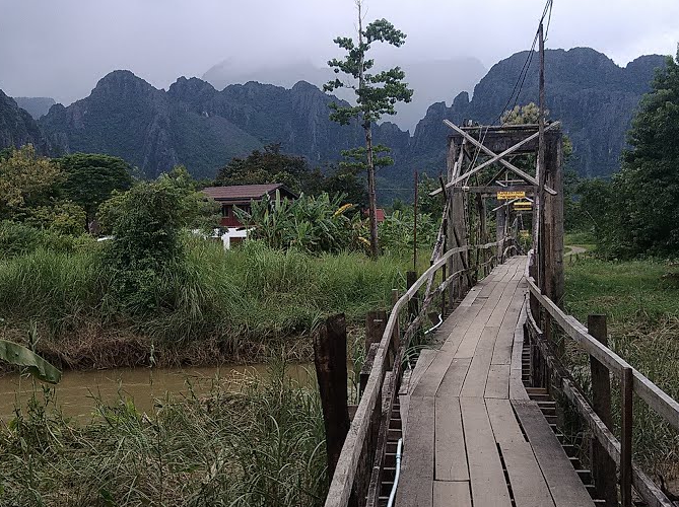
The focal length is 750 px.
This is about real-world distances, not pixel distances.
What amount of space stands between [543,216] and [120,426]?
6728 mm

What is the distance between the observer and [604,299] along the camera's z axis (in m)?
14.9

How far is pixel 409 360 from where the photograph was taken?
26.6 ft

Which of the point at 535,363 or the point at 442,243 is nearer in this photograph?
the point at 535,363

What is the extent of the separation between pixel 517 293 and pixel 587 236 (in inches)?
1216

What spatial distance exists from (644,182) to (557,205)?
570 centimetres

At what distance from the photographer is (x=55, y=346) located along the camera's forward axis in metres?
13.1

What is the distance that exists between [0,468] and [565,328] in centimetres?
457

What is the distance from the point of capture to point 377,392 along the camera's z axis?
381cm

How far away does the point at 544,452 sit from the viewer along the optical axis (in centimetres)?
484

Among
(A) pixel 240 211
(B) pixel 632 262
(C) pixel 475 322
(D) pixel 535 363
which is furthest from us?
(B) pixel 632 262

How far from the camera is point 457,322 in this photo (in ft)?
34.4

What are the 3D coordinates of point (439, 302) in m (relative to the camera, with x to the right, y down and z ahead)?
(1.43, 0.71, 10.83)

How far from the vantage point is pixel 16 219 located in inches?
1212

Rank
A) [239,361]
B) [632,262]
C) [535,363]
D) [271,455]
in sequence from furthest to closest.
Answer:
[632,262] → [239,361] → [535,363] → [271,455]

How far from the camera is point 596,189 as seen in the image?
29.7m

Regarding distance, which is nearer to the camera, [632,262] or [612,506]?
[612,506]

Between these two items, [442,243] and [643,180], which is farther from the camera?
[643,180]

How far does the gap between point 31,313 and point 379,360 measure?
1130 centimetres

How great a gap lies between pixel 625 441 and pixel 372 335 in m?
2.13

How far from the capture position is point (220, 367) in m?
13.2

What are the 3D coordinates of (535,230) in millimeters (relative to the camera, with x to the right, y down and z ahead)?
(2807, -319, 11021)

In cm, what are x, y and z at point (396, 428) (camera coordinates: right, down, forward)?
(41, 128, 546)
